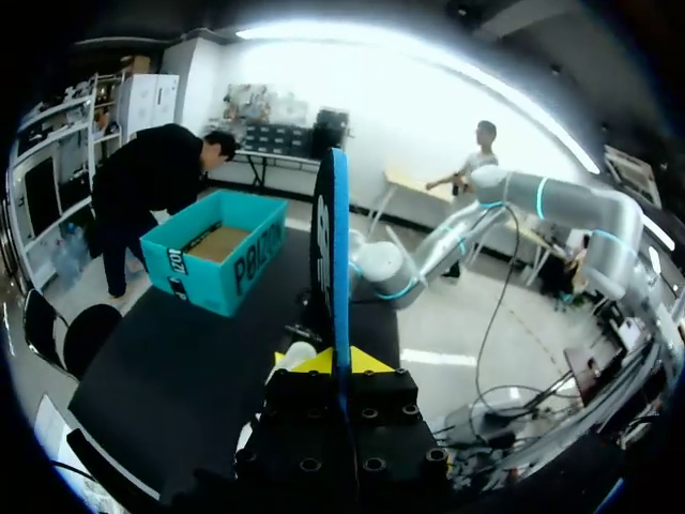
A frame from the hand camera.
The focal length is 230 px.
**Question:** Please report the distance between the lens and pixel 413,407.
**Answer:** 0.067 metres

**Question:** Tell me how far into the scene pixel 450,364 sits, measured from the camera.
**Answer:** 1.415 metres

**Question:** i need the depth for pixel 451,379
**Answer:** 1.304 metres

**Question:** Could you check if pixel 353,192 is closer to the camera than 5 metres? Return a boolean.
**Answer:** true

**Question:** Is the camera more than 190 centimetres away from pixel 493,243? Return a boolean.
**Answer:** true

